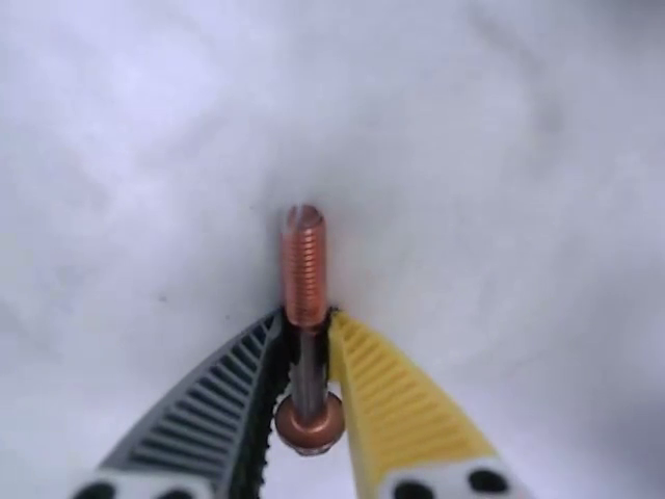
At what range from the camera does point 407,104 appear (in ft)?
0.287

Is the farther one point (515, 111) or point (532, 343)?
point (532, 343)

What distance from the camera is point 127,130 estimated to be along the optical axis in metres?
0.086

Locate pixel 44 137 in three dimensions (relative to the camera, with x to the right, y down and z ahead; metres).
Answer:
(-0.052, -0.021, 0.085)

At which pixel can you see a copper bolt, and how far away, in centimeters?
(304,270), 10.3 centimeters

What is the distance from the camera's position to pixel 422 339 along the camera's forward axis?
0.126m

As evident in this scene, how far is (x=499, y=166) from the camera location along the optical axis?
97 mm

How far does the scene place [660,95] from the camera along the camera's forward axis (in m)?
0.090

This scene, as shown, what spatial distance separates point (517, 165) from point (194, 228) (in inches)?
2.70

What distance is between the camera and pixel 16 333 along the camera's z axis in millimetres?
114

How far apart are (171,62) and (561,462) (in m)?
0.180

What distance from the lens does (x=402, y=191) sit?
98 millimetres

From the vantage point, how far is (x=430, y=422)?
0.293ft

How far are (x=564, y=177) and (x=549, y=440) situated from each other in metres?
0.105

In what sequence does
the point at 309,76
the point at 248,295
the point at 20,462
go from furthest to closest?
the point at 20,462 → the point at 248,295 → the point at 309,76

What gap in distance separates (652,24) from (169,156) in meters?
0.090

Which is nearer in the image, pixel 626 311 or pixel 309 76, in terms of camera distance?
pixel 309 76

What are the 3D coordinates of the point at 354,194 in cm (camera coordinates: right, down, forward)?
(0.5, -1.2, 9.7)
